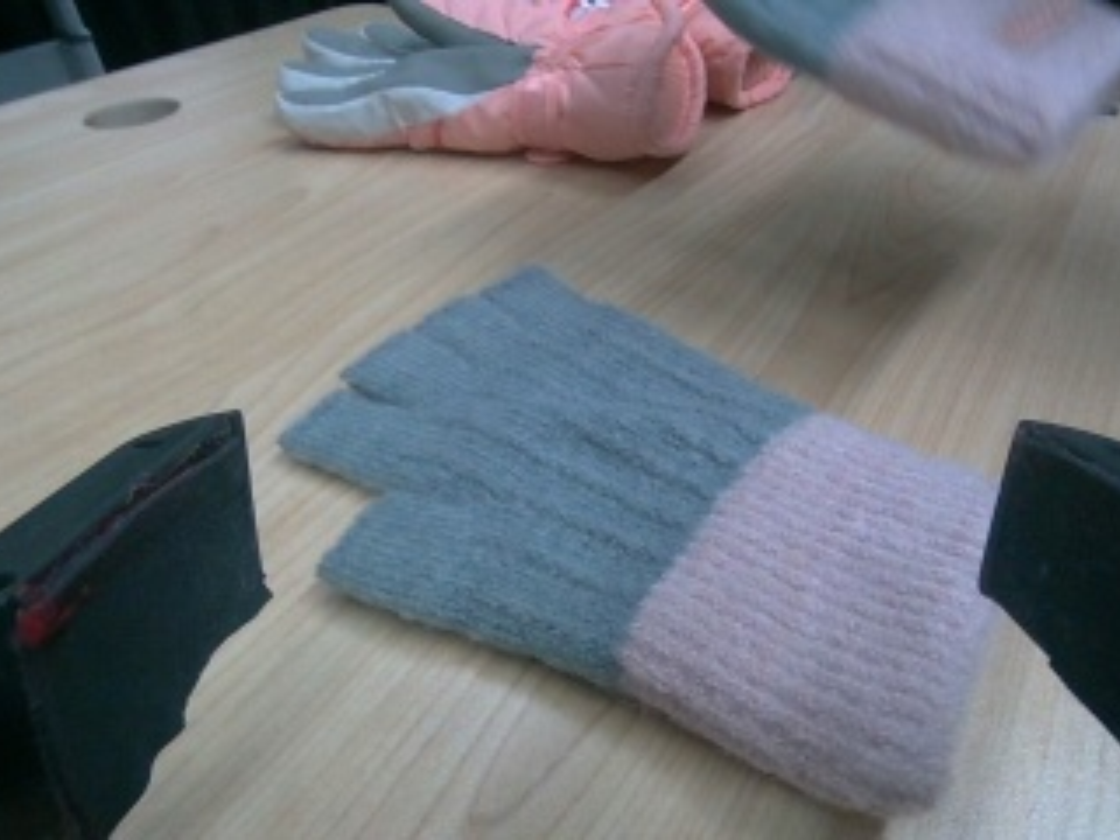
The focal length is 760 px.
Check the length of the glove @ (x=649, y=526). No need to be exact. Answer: about 6 inches
